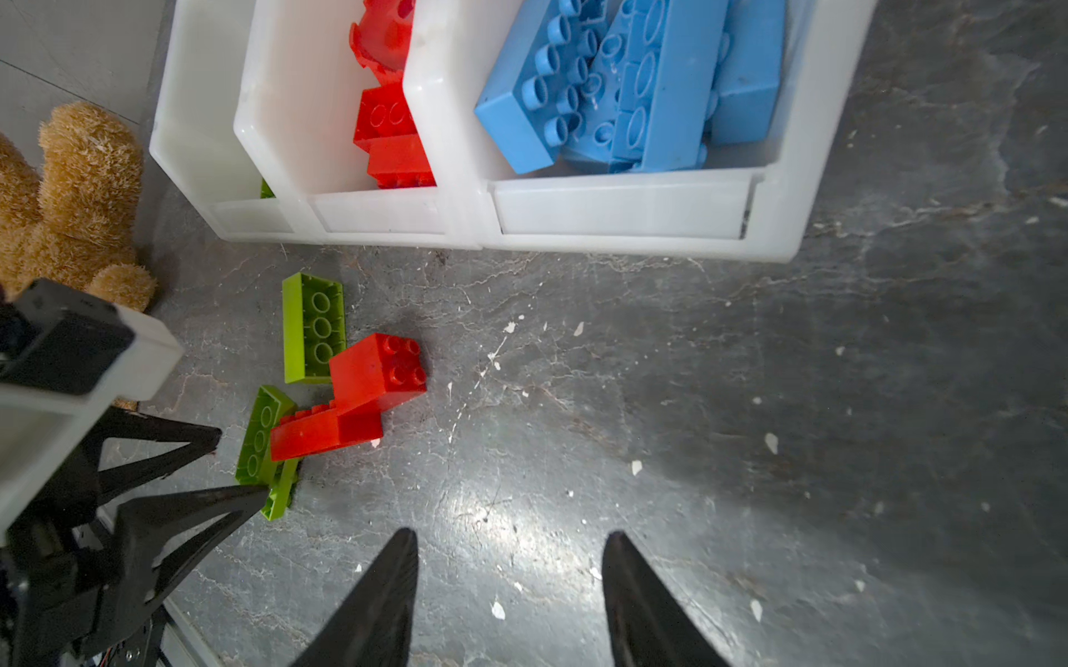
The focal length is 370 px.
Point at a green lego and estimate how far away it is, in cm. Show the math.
Location: (313, 304)
Endpoints: (313, 276), (315, 383)
Size in pixels = √((315 − 313)² + (383 − 276)²) = 107 px
True size ≈ 6.6 cm
Depth = focal length × true size / size in pixels = 370 × 6.6 / 107 = 22.8 cm
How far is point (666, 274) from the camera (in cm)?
16.2
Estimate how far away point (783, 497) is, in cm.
13.6
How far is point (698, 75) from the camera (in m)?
0.119
